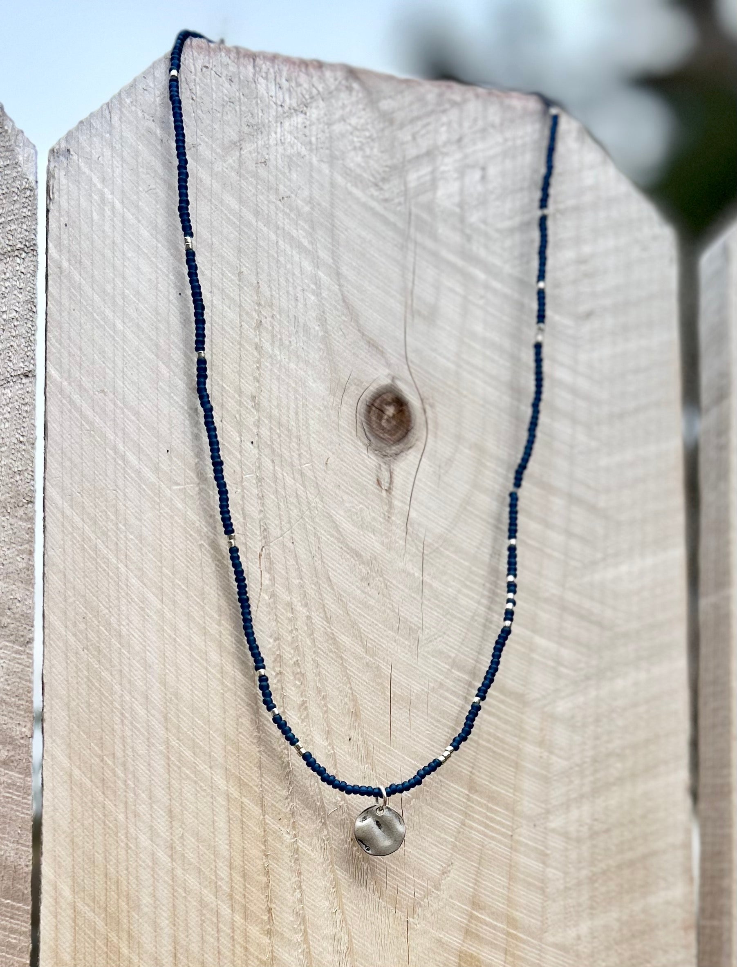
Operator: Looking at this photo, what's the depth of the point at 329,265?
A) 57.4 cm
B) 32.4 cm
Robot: B
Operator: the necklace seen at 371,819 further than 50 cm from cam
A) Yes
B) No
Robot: B
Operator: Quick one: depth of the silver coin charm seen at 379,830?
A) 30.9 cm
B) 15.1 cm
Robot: A
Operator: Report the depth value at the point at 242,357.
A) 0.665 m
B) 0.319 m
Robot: B
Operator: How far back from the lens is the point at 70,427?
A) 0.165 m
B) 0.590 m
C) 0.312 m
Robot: C
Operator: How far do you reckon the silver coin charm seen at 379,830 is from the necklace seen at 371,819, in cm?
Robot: 0.3 cm.
